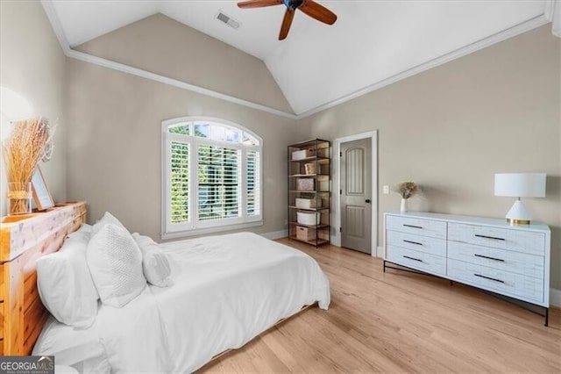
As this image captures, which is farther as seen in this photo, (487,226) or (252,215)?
(252,215)

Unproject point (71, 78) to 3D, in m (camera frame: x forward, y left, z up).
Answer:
(2.69, 2.69, 1.39)

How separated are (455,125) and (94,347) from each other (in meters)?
4.03

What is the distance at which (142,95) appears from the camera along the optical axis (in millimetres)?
3166

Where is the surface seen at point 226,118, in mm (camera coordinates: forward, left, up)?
(3992, 1029, 1297)

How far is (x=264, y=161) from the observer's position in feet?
14.8

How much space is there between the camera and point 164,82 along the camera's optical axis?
334 centimetres

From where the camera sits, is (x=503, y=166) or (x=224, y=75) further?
(x=224, y=75)

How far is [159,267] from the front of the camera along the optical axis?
145cm

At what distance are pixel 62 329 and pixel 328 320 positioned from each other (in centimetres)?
183

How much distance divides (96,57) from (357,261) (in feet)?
15.8

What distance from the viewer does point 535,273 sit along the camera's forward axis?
1881 millimetres

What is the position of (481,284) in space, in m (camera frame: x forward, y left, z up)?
(2.17, -2.09, -1.01)

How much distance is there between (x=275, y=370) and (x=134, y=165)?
3142 mm

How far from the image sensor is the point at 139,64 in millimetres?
3158

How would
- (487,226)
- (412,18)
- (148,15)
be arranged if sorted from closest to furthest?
(487,226)
(412,18)
(148,15)

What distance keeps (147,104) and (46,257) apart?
2.81 m

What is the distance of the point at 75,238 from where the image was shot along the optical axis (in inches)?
61.8

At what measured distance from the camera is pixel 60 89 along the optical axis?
2404 mm

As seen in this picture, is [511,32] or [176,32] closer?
[511,32]

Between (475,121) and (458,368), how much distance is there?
8.76 ft

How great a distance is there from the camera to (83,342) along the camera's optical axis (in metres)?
1.05

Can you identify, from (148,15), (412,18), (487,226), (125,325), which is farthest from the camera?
(148,15)
